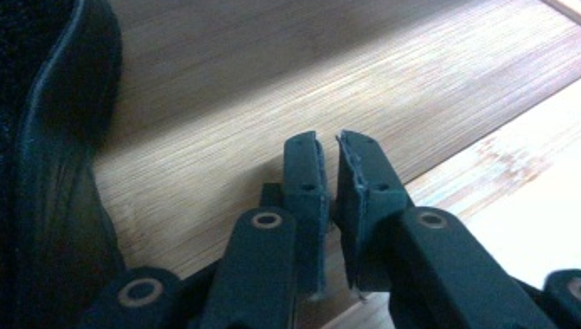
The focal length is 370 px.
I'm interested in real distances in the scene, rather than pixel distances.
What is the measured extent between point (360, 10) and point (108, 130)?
11.8 cm

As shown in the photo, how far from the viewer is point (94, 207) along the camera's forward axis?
0.105 metres

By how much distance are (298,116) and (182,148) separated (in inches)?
1.67

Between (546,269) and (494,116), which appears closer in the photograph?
(546,269)

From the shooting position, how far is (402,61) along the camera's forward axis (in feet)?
0.483

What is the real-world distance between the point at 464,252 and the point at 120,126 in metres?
0.118

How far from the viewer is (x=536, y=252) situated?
4.22 inches

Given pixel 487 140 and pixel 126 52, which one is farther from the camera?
pixel 126 52

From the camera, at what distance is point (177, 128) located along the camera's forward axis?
131 mm

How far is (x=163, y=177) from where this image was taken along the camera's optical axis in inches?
4.75

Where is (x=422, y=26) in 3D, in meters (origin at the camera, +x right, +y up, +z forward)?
(0.058, 0.061, 0.158)

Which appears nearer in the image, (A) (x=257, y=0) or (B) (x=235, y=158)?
(B) (x=235, y=158)

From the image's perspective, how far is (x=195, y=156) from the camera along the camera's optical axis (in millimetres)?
125

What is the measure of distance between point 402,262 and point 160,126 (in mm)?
97

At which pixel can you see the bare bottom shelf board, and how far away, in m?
(341, 59), 0.148 m

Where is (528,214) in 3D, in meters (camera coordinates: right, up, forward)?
(0.074, -0.015, 0.113)

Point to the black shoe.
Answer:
(17, 161)

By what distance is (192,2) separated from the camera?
0.168m

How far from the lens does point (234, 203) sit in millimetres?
116
